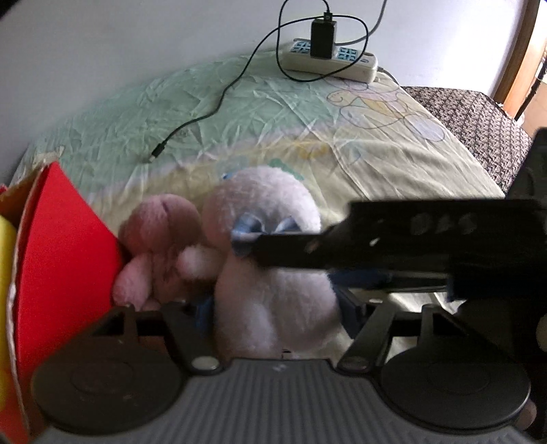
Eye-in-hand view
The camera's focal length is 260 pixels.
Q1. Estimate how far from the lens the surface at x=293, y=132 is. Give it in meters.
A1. About 0.287 meters.

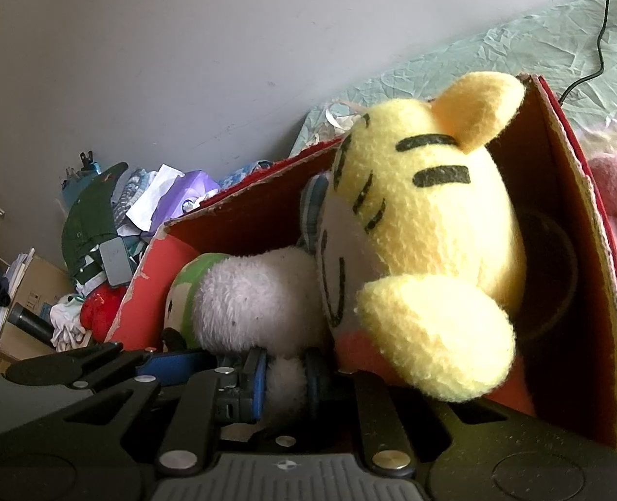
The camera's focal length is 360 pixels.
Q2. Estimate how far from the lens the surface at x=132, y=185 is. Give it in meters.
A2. About 0.673 meters.

